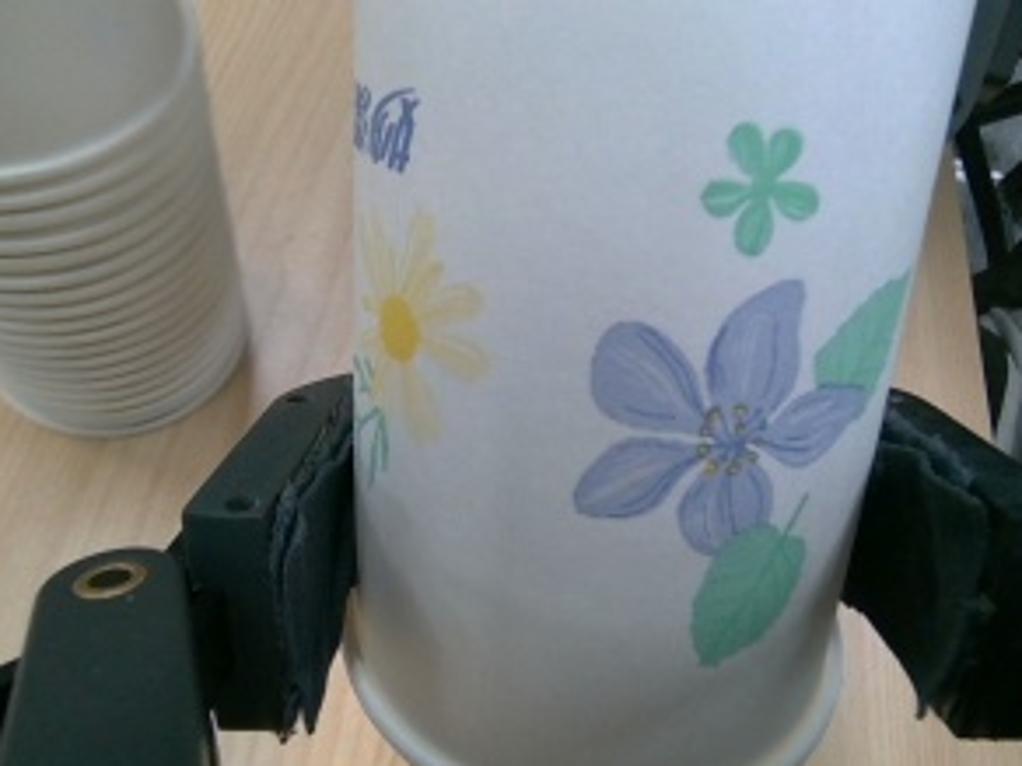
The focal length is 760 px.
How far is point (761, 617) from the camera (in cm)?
7.6
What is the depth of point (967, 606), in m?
0.072
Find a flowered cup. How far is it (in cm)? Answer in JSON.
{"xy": [645, 166], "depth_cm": 5.7}
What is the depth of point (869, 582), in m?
0.091
